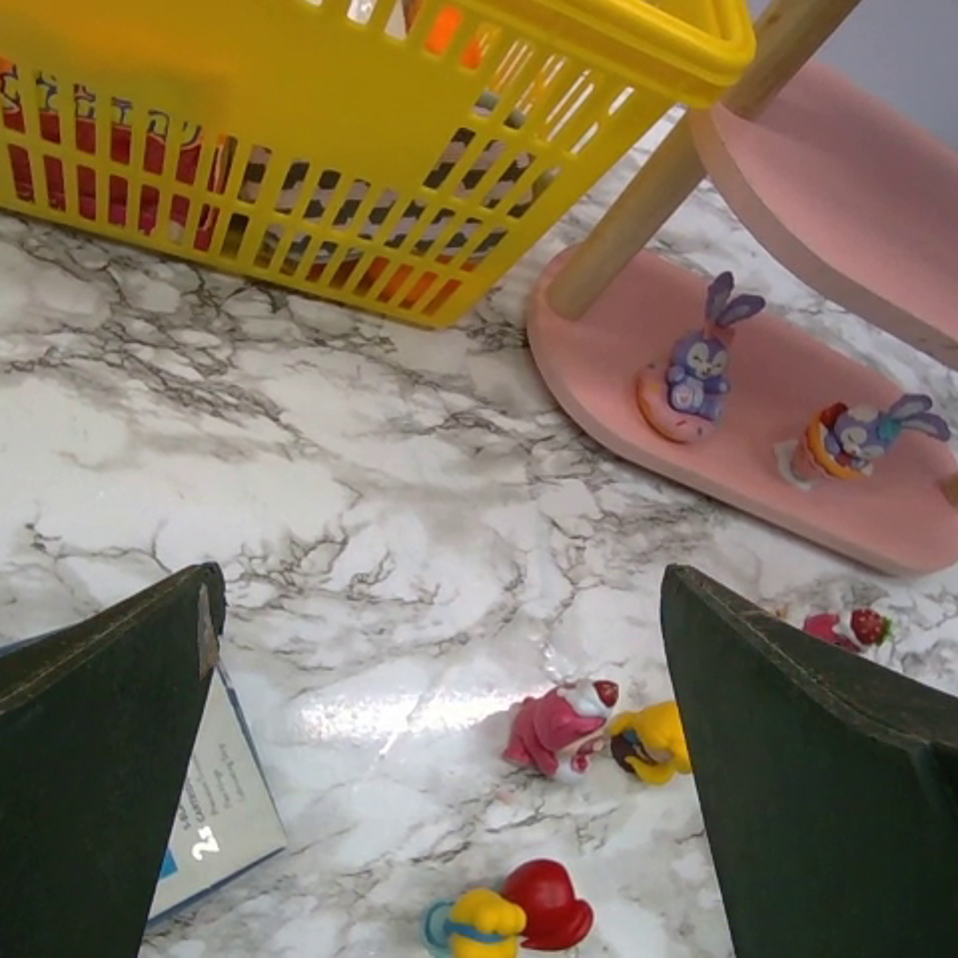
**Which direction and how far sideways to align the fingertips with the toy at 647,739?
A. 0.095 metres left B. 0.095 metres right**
B

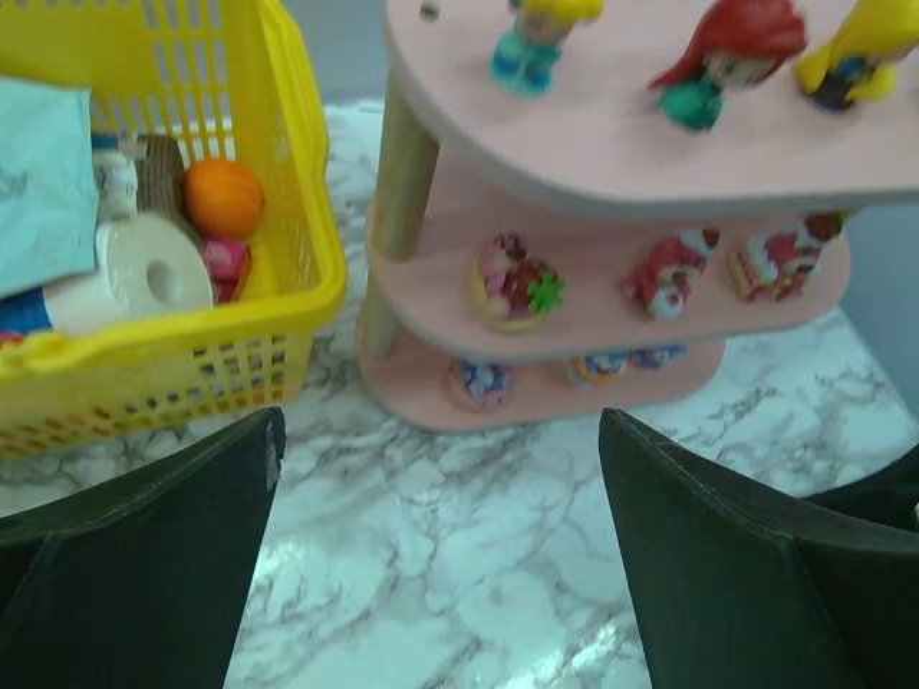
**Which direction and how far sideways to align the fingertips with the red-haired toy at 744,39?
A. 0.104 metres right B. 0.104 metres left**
A

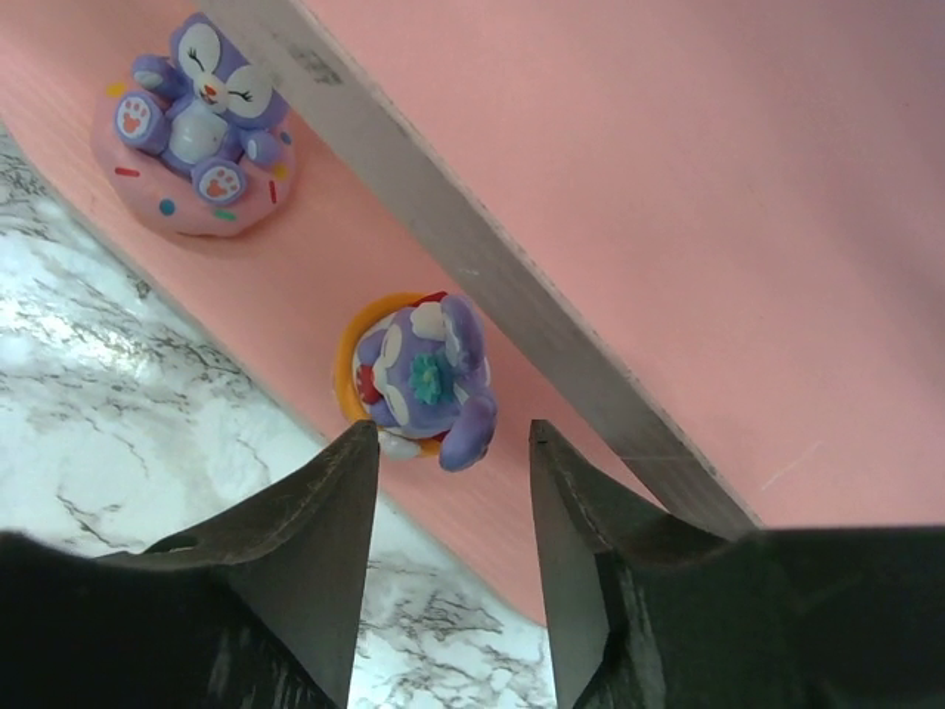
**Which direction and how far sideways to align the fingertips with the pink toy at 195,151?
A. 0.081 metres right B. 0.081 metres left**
B

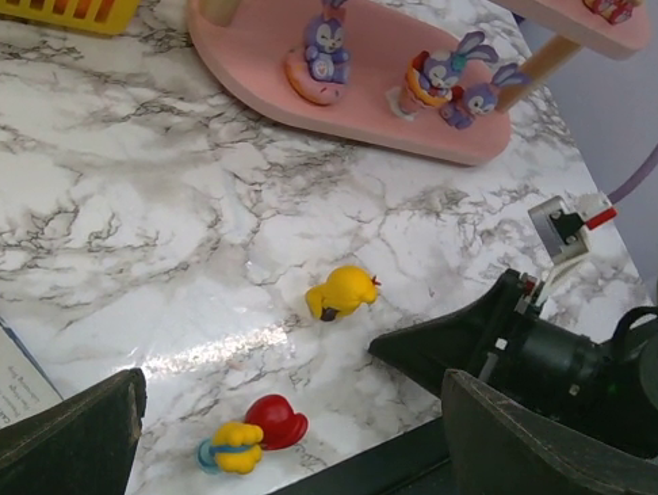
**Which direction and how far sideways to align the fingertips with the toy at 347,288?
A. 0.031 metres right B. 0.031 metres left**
A

